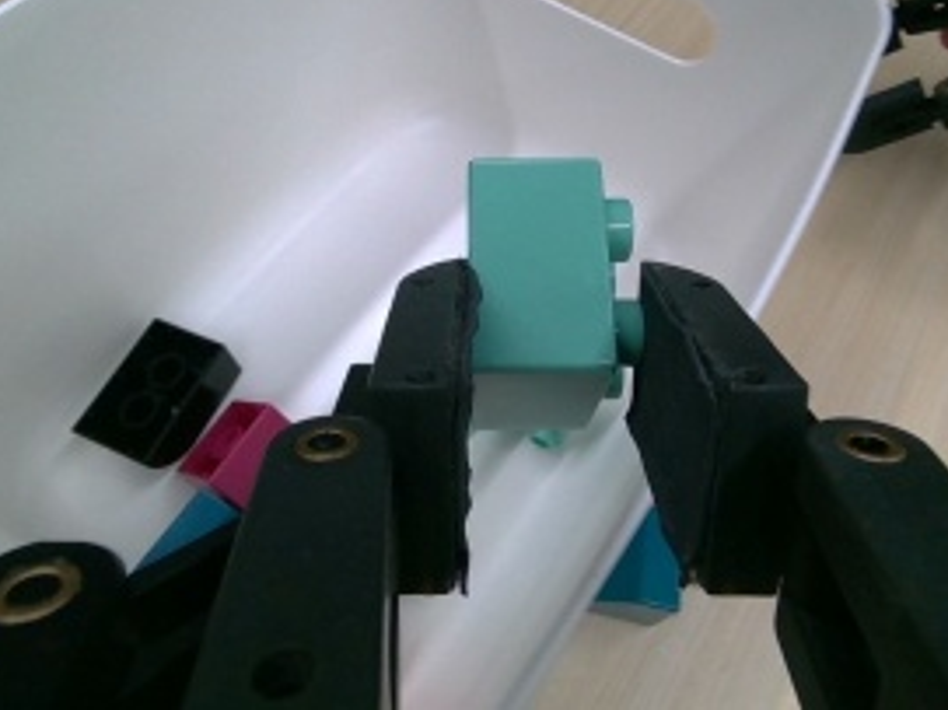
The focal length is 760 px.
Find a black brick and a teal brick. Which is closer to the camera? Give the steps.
Black brick: at (159, 389), depth ≈ 26.1 cm
Teal brick: at (543, 281), depth ≈ 11.0 cm
Depths: 11.0 < 26.1
Closer: teal brick
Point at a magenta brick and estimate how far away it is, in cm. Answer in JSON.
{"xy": [239, 449], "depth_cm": 24.5}
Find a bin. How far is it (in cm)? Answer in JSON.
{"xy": [68, 96], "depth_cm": 20.8}
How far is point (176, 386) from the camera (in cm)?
26.0
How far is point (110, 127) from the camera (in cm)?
22.6
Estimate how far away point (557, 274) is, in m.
0.11
